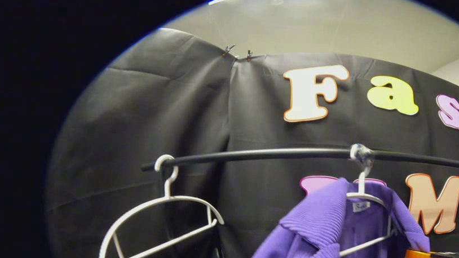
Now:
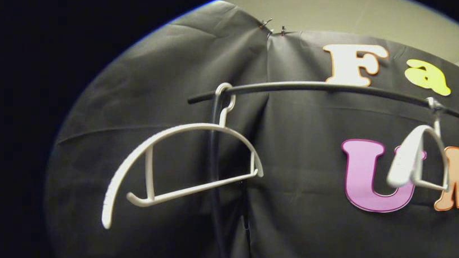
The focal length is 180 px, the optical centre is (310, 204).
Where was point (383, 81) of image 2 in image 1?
[342, 108]
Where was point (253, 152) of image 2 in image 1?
[208, 206]
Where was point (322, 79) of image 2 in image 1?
[280, 113]
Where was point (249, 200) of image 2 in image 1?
[220, 235]
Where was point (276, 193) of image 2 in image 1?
[241, 231]
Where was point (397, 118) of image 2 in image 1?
hidden
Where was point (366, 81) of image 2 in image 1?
[323, 112]
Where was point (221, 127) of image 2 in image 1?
[169, 198]
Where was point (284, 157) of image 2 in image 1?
[246, 196]
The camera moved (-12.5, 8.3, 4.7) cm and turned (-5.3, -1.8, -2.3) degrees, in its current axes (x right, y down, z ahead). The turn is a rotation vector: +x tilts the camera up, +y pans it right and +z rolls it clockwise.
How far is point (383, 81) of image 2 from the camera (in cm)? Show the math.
Match in image 1: (342, 108)
Lens distortion: too large to triangulate
Estimated depth ≈ 50.1 cm
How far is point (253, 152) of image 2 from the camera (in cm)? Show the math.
Match in image 1: (208, 206)
Lens distortion: too large to triangulate
Estimated depth ≈ 37.1 cm
